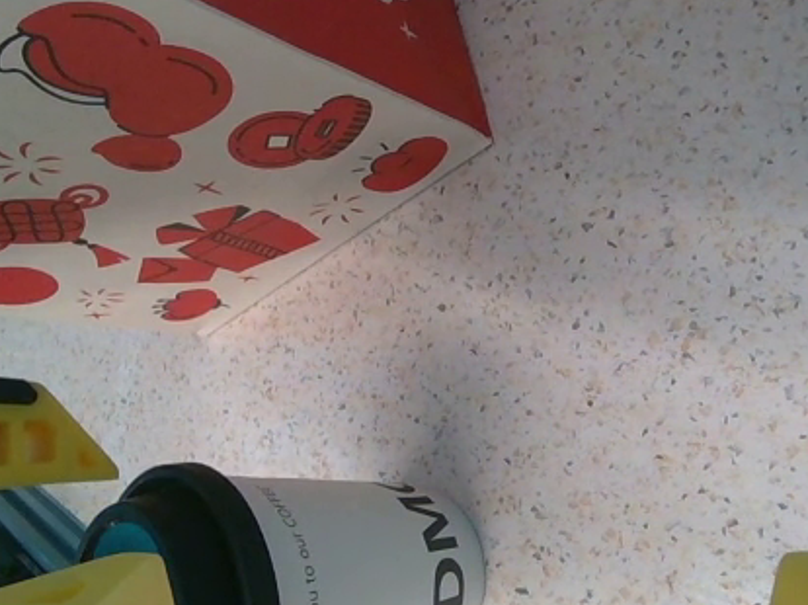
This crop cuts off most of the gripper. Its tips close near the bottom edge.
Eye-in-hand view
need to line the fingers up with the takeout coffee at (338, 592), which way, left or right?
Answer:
left
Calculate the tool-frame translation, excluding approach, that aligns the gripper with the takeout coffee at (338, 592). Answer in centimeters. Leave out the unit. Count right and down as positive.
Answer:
(-3.5, 9.5)
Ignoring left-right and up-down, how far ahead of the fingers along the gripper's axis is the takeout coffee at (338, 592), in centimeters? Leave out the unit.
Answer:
8.9
